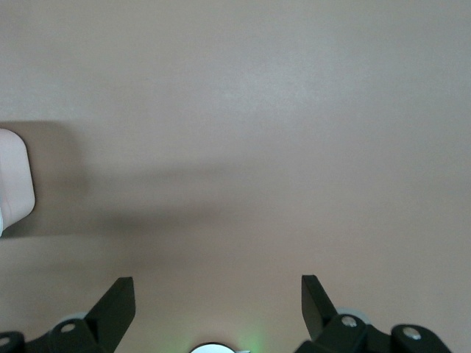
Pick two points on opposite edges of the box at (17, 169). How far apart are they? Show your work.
Actual size ≈ 17.7 cm
Opposite edges: (17, 134), (17, 221)
Size in pixels = 221 − 134 = 87 px
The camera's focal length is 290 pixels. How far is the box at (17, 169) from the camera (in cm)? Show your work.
Depth = focal length × actual size / size in pixels = 290 × 17.7 / 87 = 59.0 cm
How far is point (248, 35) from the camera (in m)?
0.571
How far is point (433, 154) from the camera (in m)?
0.624
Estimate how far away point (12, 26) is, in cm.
56.1
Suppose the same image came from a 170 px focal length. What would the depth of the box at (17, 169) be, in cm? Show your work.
Depth = focal length × actual size / size in pixels = 170 × 17.7 / 87 = 34.6 cm
